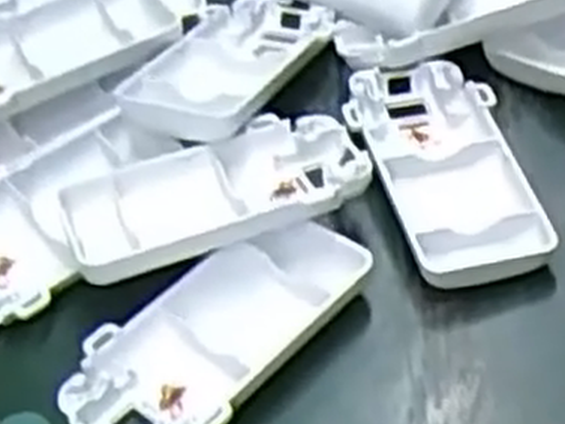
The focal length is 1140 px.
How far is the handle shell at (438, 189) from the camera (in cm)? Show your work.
Edge pixels: (406, 71), (498, 282)
Physical size ≈ 7.7 cm
Size in the image = √((498 - 406)² + (282 - 71)²) = 230 px
Distance from the camera = focal length · physical size / size in the image = 1140 · 7.7 / 230 = 38.2 cm
